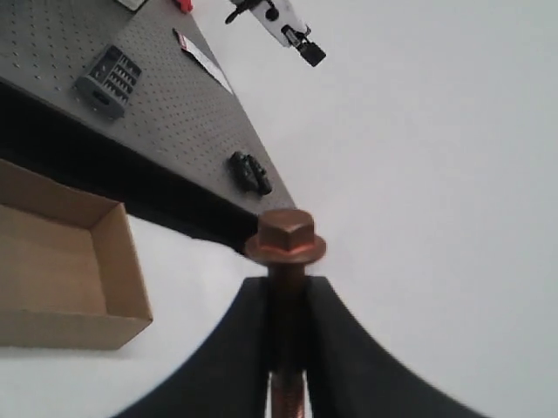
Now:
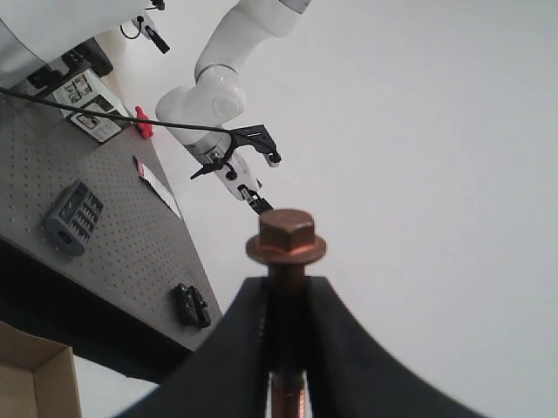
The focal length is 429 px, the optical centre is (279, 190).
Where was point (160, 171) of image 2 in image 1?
[205, 45]
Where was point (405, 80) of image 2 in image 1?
out of view
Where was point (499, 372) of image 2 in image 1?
out of view
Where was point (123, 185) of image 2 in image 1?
[164, 56]
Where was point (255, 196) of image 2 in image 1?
[304, 39]
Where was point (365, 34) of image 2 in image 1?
out of view
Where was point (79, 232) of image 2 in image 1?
[116, 92]
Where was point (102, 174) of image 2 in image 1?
[139, 43]
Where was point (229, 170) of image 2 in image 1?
[269, 7]
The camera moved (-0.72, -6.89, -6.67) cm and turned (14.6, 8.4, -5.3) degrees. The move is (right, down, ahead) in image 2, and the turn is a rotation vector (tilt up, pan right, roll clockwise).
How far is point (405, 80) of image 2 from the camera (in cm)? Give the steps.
In image 1: out of view, so can't triangulate
Depth by eye ≈ 117.2 cm
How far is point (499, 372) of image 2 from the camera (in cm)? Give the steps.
In image 1: out of view, so can't triangulate
Depth by eye ≈ 77.2 cm
